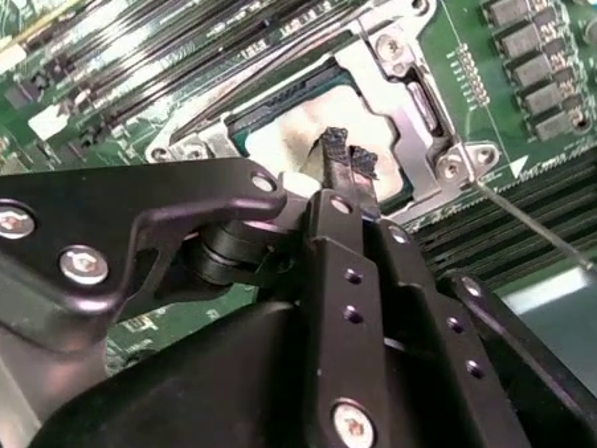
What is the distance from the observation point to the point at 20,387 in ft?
0.209

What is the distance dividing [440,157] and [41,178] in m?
0.127

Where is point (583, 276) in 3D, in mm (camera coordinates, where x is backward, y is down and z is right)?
(-203, 20, 110)

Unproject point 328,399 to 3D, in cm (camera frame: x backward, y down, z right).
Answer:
(-6.4, 2.1, 0.4)

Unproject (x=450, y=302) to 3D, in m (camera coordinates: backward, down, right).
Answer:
(-0.102, 0.015, 0.029)

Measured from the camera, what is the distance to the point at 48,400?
64 millimetres

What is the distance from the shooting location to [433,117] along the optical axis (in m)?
0.163

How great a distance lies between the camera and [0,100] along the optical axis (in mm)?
164

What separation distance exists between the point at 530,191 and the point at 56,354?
0.524 feet

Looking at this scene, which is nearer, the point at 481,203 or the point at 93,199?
the point at 93,199

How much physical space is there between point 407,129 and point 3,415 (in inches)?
5.15

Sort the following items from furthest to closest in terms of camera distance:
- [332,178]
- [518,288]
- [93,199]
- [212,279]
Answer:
1. [518,288]
2. [332,178]
3. [212,279]
4. [93,199]

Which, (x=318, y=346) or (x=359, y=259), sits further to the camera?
(x=359, y=259)

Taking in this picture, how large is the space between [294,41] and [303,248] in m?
0.076

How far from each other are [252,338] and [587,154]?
148mm

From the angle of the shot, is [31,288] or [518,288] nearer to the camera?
[31,288]

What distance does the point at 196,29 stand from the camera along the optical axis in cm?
15.0

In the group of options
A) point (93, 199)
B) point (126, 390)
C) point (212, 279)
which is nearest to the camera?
point (126, 390)

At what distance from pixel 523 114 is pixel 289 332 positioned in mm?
125

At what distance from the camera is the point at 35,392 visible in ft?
0.210

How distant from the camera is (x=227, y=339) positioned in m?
0.076

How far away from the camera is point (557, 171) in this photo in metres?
0.178

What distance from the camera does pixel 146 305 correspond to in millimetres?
98
